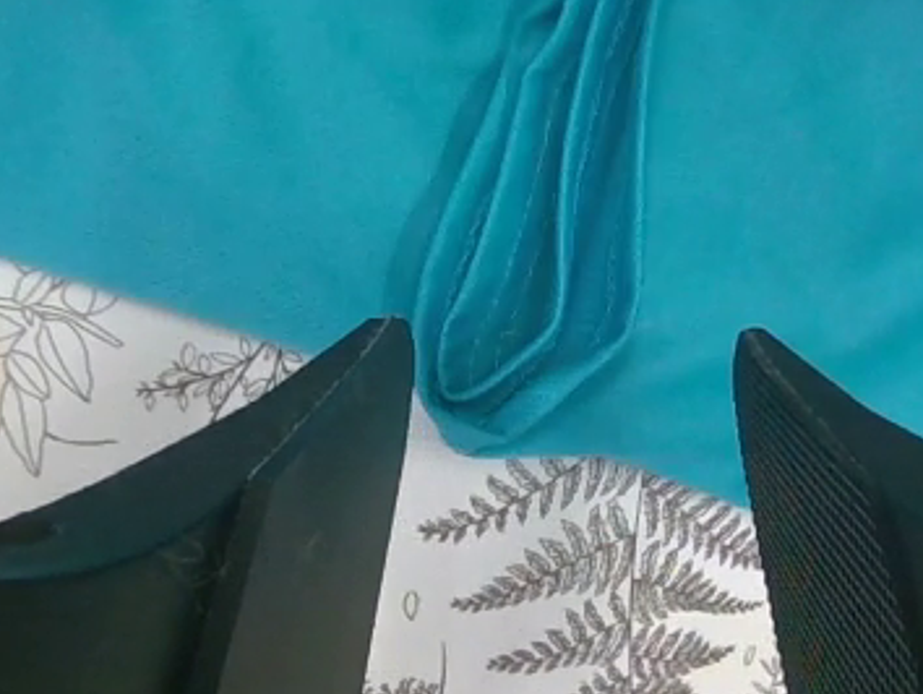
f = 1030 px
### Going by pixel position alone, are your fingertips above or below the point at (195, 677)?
Above.

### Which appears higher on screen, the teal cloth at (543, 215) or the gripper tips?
The teal cloth at (543, 215).

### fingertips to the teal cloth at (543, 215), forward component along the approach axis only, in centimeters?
About 5.4 cm.

